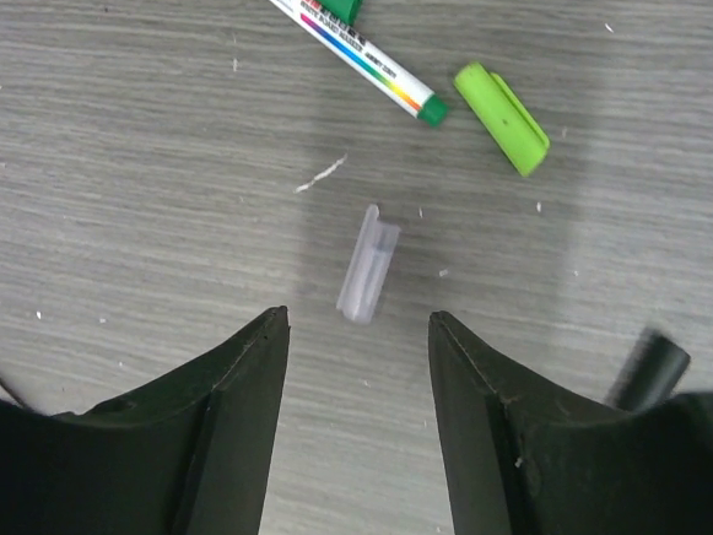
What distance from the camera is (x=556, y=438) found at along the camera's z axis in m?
0.050

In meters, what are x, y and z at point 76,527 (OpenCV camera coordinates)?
(-0.027, 0.025, 0.047)

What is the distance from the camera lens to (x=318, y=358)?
8.05 inches

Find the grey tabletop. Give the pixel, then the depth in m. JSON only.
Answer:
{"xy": [125, 183], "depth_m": 0.211}

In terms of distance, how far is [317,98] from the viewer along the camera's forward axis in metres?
0.185

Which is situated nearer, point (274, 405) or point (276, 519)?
point (274, 405)

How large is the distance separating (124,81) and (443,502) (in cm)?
22.3

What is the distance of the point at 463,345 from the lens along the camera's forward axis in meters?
0.109

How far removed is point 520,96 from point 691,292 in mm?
92

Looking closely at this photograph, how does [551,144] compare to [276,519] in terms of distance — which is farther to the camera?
[276,519]

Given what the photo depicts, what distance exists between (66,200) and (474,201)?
18.1 cm

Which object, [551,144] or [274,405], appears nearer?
[274,405]

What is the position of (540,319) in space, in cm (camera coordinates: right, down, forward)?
(6.9, 2.0, 18.0)

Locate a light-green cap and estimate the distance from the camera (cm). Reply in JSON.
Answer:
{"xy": [502, 118], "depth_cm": 16.1}

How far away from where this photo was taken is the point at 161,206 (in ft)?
0.687

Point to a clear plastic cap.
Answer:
(368, 264)

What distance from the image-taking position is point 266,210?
19.8 centimetres

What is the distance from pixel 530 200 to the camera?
17.4cm

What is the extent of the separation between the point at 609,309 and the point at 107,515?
171mm

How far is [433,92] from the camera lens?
6.60 inches
